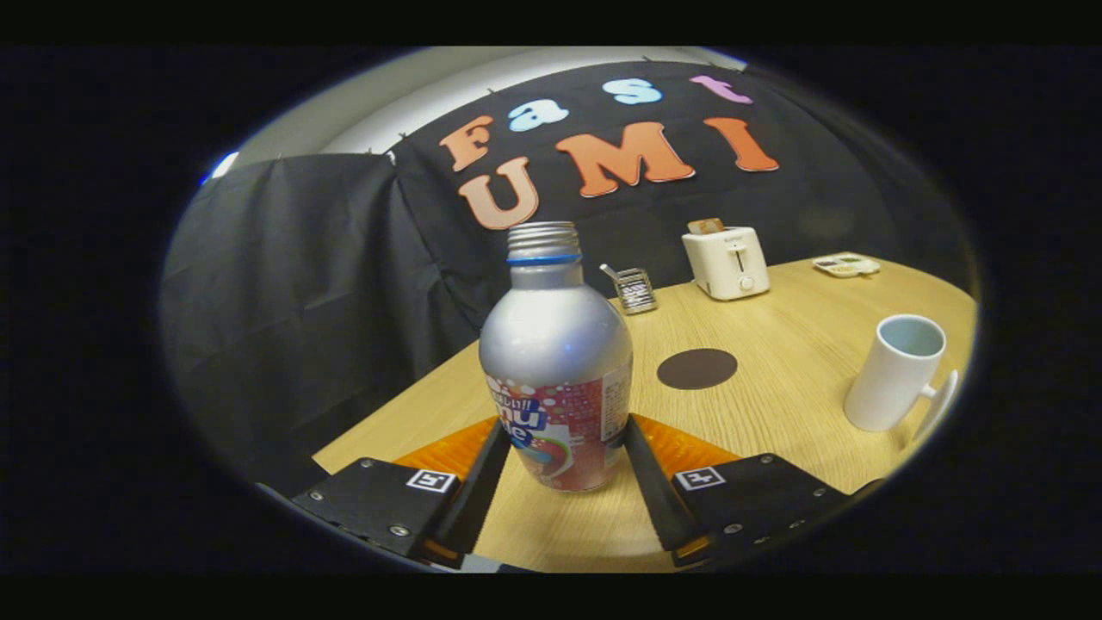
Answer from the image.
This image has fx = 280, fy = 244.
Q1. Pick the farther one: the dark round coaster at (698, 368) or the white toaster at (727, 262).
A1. The white toaster.

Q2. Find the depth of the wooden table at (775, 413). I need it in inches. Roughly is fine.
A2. 7 inches.

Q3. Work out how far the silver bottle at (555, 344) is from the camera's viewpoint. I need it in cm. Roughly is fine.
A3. 10 centimeters.

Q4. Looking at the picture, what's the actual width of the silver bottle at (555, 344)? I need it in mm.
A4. 62 millimeters.

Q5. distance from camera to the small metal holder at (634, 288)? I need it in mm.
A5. 598 millimeters.

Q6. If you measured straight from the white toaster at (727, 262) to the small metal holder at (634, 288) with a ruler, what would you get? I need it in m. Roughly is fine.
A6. 0.22 meters.

